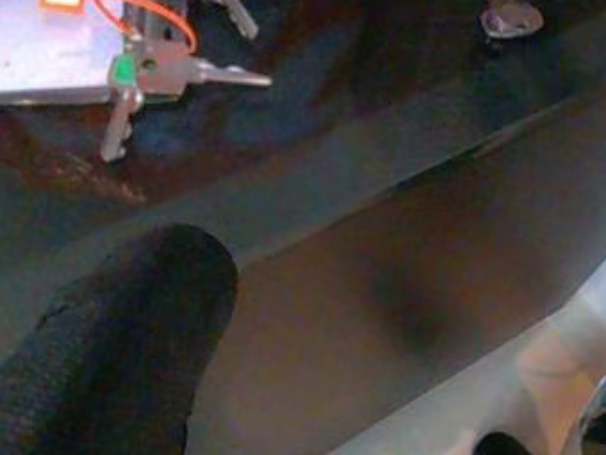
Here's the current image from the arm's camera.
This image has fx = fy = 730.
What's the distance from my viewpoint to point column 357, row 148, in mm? 282 mm
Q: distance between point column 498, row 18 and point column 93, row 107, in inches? 7.0 in
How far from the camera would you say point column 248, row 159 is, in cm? 27.7 cm
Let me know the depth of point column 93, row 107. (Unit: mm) 283 mm
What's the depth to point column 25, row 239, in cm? 25.8 cm
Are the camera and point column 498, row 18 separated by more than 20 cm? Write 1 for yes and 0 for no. 1
